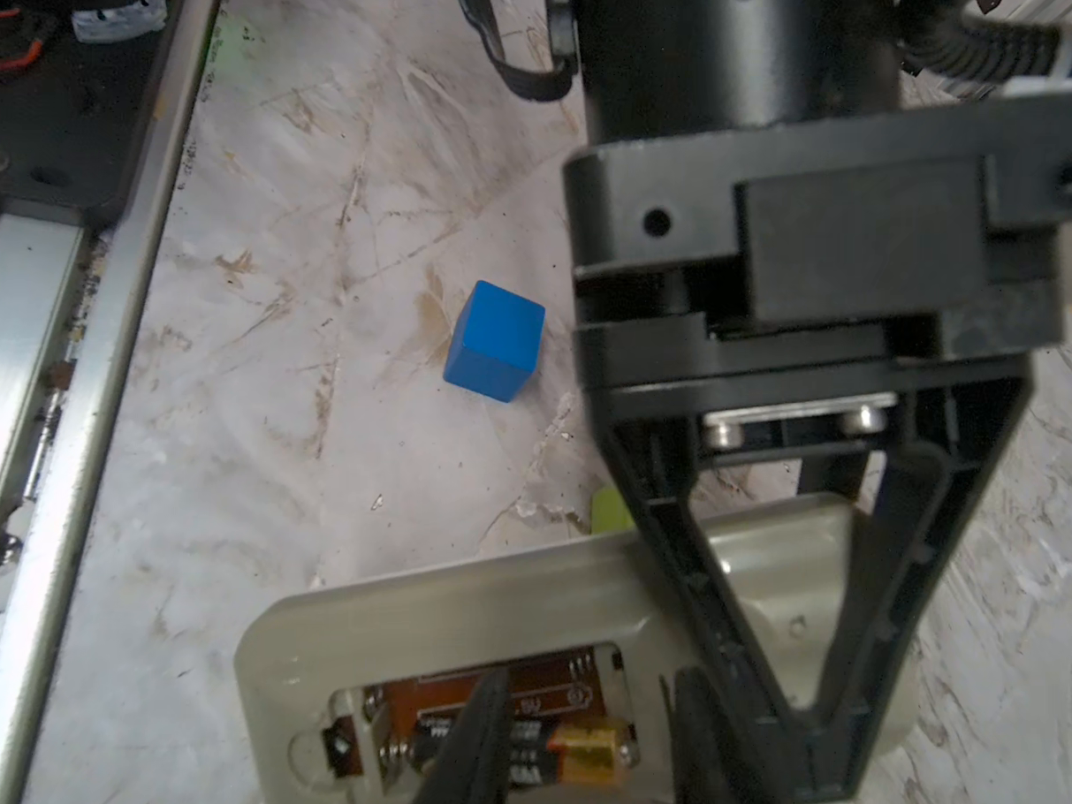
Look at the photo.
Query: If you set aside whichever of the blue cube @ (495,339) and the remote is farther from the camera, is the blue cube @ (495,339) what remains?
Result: no
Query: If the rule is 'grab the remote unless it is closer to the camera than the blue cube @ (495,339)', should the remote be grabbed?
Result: no
